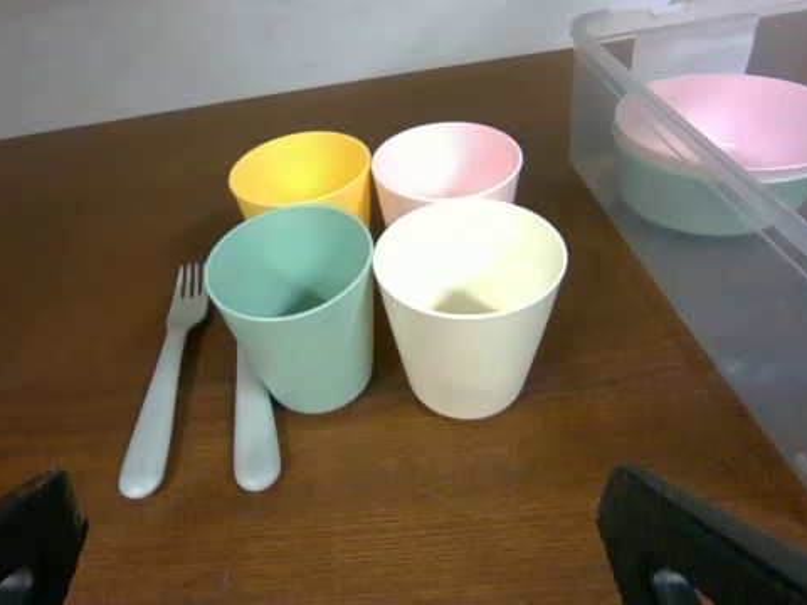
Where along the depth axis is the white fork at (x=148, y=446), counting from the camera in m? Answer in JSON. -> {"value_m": 0.272}
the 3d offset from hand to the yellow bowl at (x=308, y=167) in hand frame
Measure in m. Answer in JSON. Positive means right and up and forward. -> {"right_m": -0.023, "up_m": 0.001, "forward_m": 0.262}
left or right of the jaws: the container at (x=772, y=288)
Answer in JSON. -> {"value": "right"}
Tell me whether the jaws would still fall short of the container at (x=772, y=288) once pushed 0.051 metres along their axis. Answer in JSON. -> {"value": true}
